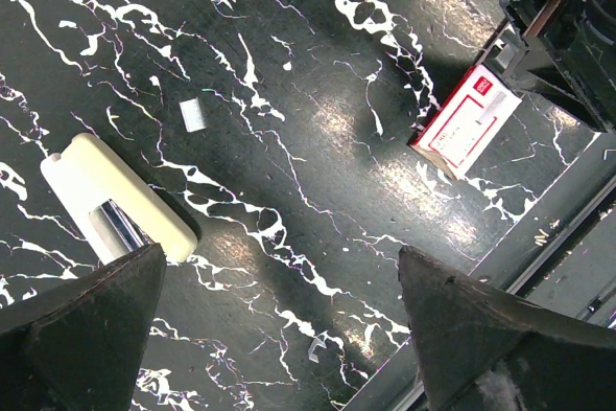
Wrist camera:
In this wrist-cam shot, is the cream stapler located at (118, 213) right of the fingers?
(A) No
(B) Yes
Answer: A
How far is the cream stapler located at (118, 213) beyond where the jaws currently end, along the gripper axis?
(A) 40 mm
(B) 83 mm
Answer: B
